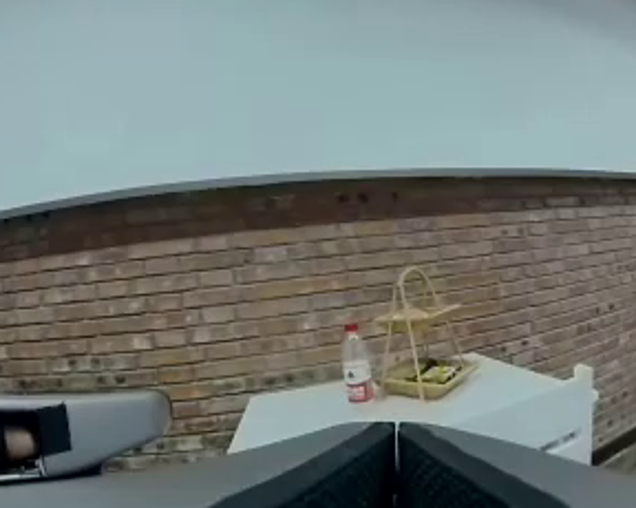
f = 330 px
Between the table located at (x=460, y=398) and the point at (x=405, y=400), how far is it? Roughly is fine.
approximately 143 millimeters
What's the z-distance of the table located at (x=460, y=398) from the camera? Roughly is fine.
approximately 725 millimeters
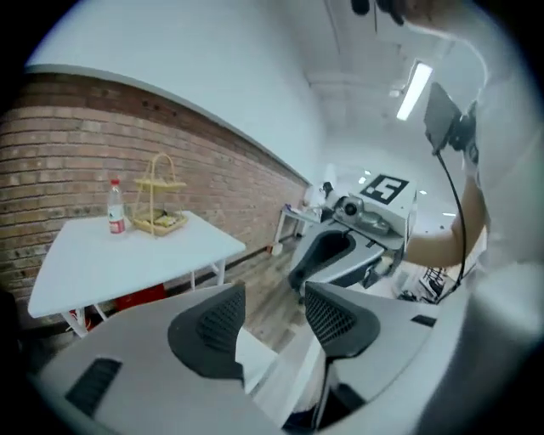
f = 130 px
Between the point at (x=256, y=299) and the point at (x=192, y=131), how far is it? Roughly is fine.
approximately 1516 millimeters
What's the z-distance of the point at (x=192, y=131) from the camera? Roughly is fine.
approximately 674 millimeters
